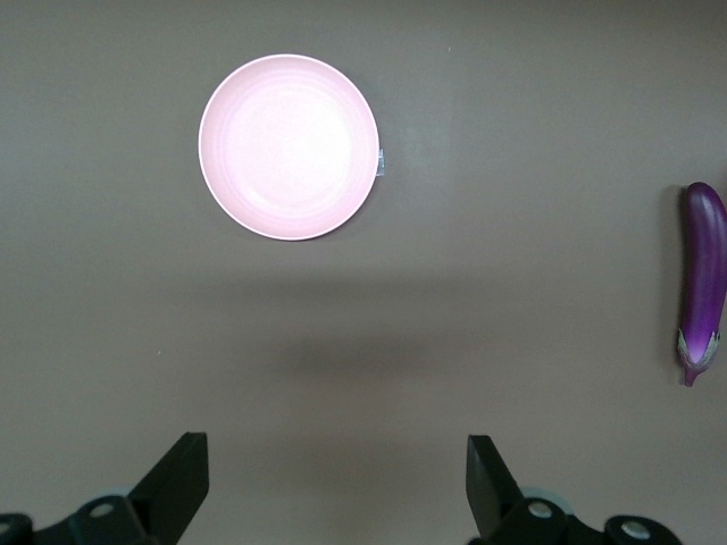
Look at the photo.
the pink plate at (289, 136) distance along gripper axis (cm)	35
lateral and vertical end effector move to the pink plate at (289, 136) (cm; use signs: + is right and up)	(-8, 19)
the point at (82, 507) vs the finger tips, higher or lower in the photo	lower
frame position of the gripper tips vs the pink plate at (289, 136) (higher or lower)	lower
